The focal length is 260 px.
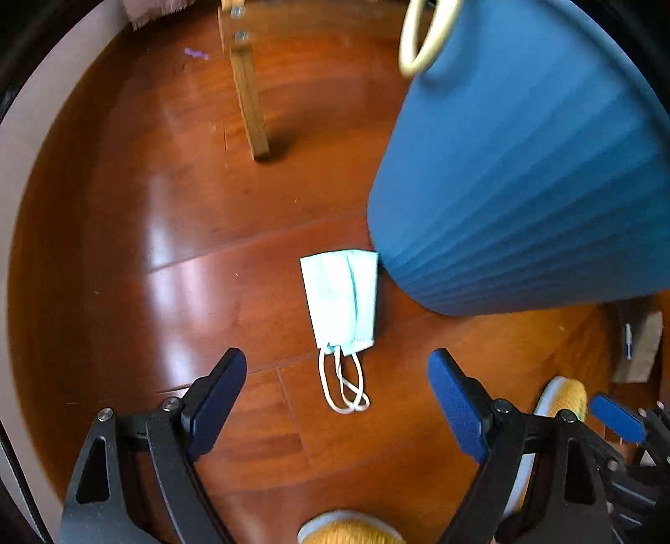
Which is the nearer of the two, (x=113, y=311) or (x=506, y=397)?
(x=113, y=311)

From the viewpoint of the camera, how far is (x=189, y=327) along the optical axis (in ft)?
0.689

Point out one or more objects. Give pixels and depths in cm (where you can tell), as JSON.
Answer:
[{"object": "wooden floor", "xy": [176, 218], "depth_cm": 22.8}, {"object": "face mask", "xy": [340, 299]}, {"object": "blue bin", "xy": [524, 180]}]

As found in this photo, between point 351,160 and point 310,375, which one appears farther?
point 351,160

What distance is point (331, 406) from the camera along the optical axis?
0.685 ft

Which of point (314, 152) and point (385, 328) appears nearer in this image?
point (385, 328)

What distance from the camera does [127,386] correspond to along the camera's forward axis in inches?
7.34

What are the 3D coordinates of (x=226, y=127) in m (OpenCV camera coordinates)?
(-0.132, -0.192, 0.256)

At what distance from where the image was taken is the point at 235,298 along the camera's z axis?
22.1 cm

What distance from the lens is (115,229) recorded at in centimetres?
21.5

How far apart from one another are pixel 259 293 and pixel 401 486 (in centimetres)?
24.4

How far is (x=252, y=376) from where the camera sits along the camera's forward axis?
0.686 ft

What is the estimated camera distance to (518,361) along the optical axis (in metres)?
0.239

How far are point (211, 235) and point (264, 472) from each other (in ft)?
0.773

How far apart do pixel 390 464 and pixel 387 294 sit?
17.1 centimetres

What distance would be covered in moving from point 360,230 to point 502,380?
0.758 ft

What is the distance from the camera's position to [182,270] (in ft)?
0.718

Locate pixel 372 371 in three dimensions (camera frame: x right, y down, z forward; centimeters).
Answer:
(3.4, 7.9, 22.0)
